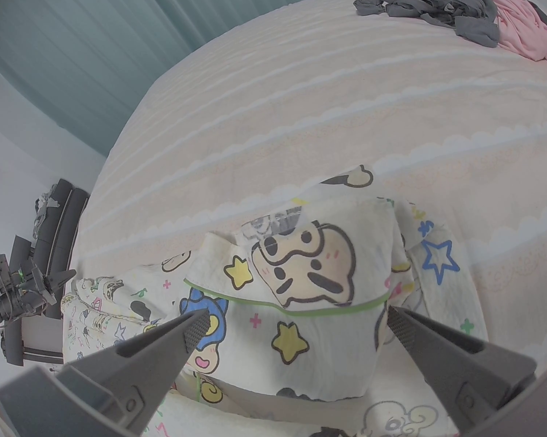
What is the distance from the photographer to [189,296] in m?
0.124

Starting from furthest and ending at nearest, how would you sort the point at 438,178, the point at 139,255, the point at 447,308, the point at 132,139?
the point at 132,139, the point at 139,255, the point at 438,178, the point at 447,308

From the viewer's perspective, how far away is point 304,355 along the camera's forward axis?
84 mm

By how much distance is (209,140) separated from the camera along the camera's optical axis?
0.782ft

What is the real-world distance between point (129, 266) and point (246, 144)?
0.220m

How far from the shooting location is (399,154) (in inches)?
4.71

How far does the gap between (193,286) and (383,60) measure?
31.3 cm

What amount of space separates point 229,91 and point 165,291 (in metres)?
0.313

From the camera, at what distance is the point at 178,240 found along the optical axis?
0.188 m

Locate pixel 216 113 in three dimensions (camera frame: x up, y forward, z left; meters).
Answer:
(0.160, 0.266, 0.091)

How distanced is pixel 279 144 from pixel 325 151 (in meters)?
0.048

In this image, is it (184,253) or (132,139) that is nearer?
(184,253)

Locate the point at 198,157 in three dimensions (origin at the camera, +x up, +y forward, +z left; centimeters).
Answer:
(7.9, 23.4, 9.9)

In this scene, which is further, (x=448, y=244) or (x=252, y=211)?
(x=252, y=211)

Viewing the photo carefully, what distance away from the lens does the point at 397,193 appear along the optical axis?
111mm

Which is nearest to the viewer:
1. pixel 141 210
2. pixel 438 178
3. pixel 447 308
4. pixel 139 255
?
pixel 447 308

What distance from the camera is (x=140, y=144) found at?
40.0 cm

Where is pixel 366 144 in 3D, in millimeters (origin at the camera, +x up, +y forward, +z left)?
(61, 136, -74)

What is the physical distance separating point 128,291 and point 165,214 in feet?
0.323

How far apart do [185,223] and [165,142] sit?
0.219m

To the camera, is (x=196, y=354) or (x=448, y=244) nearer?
(x=448, y=244)

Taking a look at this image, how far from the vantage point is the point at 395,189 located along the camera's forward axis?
0.368 feet

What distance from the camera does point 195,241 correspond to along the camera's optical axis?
0.574 ft
